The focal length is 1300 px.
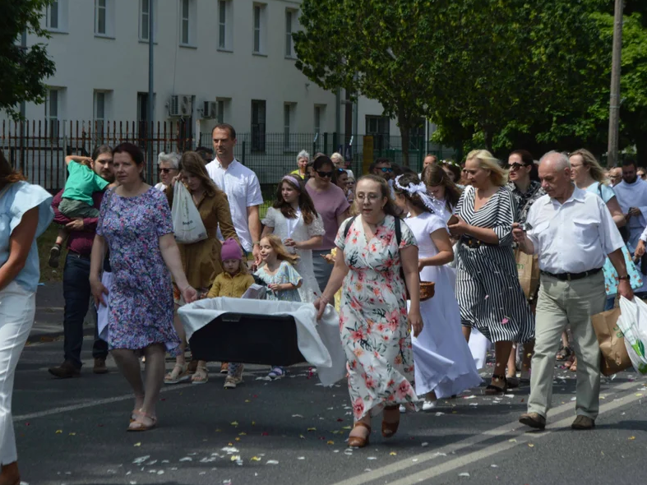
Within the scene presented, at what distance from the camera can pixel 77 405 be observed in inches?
363

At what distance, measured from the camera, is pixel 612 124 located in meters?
30.7

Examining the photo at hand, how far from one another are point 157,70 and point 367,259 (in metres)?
38.1

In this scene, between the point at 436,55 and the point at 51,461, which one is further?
the point at 436,55

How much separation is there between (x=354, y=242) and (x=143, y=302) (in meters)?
1.40

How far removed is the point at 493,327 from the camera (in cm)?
1012

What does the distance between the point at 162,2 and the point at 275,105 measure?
743 cm

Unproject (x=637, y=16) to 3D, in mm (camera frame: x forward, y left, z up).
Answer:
(44050, -10531, 7597)

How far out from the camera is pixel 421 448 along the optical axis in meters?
7.86

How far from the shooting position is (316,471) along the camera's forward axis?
23.4ft

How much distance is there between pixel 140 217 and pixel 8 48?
18725 mm

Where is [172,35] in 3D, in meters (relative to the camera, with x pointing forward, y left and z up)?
(45.40, 5.29, 7.23)

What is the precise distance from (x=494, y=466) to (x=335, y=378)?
1.48 m

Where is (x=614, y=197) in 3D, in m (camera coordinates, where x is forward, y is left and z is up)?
(12.33, -2.74, 0.42)

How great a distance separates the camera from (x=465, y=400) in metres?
9.76

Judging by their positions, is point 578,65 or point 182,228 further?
point 578,65

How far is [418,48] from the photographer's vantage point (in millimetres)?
38894

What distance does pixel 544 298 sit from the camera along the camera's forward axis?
8.69 meters

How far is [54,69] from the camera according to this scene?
30.5 metres

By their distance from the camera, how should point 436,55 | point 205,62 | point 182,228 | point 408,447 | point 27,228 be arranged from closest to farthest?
point 27,228, point 408,447, point 182,228, point 436,55, point 205,62

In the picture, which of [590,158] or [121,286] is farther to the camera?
[590,158]

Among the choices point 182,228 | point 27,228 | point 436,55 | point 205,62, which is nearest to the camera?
point 27,228

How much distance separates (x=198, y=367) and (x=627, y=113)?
35984 mm
